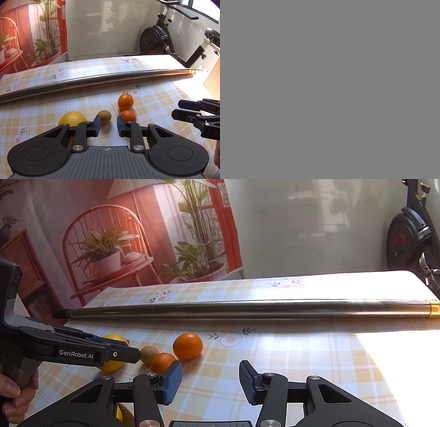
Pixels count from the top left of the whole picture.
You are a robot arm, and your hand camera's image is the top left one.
(1) At what distance from the camera does the long metal pole seen at (96, 81) appear? I need it in centimeters. Leave out the unit.
Solution: 26.1
(2) Pick the nearer of the brown kiwi seen at (105, 115) and the exercise bike seen at (162, 37).
Solution: brown kiwi
(3) I need to know which of the spot at pixel (52, 125) and the grapefruit seen at (72, 118) is farther from the camera.
Solution: spot at pixel (52, 125)
(4) Work out how far the spot at pixel (91, 130) is from the camera's viewpoint. I need it in centimeters. Leave out the unit.
Solution: 9.9
(5) Give me the range from the camera to the spot at pixel (114, 127). I need it in centimeters. Leave out the unit.
Solution: 20.3
(6) What's the range from the camera to the spot at pixel (38, 116)? I need it in centimeters. Leave out the unit.
Solution: 19.5
(7) Could you tell me how far apart the grapefruit seen at (72, 118) and the exercise bike seen at (162, 37) really are? I need it in centimeters. Leave out the unit.
Solution: 115.9
